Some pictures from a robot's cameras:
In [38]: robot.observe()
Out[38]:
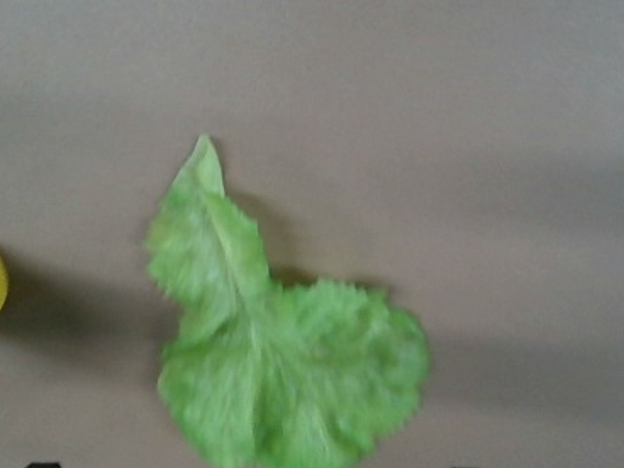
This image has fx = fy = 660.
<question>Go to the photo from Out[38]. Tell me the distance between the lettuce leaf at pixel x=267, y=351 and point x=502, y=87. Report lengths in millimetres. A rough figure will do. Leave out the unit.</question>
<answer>158</answer>
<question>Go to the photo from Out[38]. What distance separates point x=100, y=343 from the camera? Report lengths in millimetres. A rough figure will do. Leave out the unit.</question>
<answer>321</answer>
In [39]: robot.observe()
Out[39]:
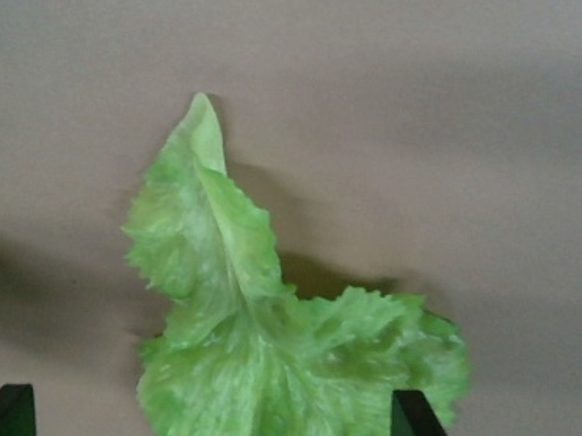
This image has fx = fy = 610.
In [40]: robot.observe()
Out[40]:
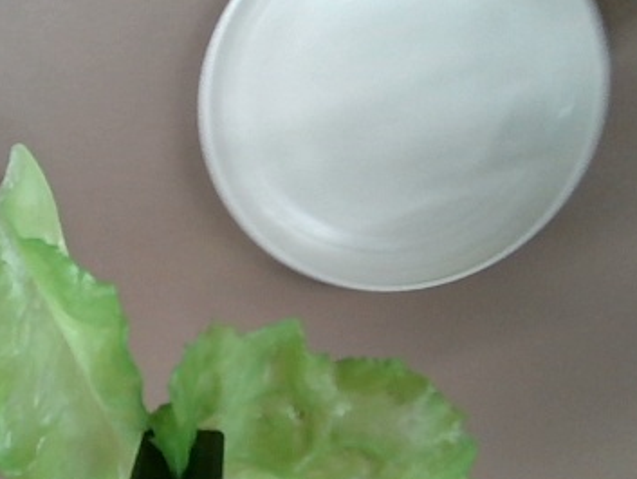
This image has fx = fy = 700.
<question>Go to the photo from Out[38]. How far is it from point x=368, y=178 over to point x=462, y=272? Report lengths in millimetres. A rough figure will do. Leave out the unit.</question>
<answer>61</answer>
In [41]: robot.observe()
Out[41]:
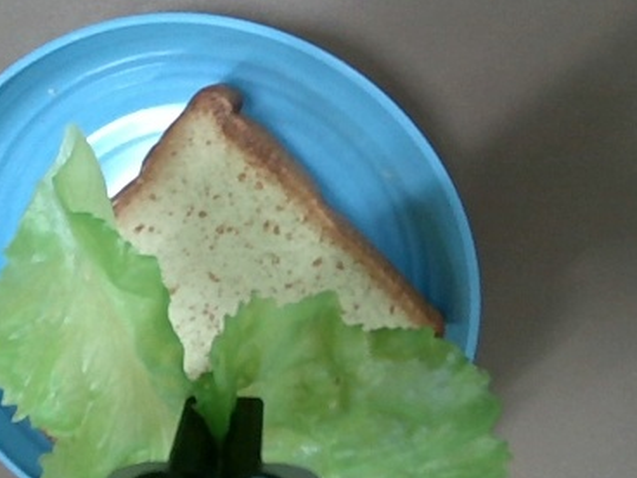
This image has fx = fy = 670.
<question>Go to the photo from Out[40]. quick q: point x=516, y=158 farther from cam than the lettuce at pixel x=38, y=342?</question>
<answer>yes</answer>
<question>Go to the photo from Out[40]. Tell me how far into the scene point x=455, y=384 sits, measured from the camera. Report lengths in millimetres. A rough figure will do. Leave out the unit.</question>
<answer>453</answer>
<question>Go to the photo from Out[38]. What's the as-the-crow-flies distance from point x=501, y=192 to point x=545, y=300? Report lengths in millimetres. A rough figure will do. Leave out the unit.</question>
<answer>56</answer>
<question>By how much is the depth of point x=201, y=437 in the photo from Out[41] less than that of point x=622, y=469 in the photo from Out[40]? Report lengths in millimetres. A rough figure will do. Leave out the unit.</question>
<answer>345</answer>
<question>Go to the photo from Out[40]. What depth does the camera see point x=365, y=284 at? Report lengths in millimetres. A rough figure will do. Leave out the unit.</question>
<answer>393</answer>
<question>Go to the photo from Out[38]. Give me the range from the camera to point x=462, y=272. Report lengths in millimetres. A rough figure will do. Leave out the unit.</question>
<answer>302</answer>
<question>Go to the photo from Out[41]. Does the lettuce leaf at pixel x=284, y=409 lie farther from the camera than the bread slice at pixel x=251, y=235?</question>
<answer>no</answer>
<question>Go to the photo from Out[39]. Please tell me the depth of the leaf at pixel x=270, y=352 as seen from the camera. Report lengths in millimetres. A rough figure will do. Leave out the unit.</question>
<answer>231</answer>
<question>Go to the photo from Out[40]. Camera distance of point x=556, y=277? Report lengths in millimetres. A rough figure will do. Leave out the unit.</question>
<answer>429</answer>
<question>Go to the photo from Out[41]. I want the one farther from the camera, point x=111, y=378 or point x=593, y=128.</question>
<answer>point x=593, y=128</answer>
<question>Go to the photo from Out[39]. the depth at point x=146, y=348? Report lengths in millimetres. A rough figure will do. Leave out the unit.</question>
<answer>240</answer>
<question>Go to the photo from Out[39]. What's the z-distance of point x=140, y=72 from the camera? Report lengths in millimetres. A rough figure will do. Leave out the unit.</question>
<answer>209</answer>
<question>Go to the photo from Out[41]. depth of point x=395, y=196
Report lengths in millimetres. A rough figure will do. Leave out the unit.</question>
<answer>230</answer>
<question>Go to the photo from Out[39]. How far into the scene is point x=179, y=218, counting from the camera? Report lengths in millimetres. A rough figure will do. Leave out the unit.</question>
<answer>216</answer>
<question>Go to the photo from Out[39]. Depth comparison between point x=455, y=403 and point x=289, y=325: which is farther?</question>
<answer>point x=455, y=403</answer>
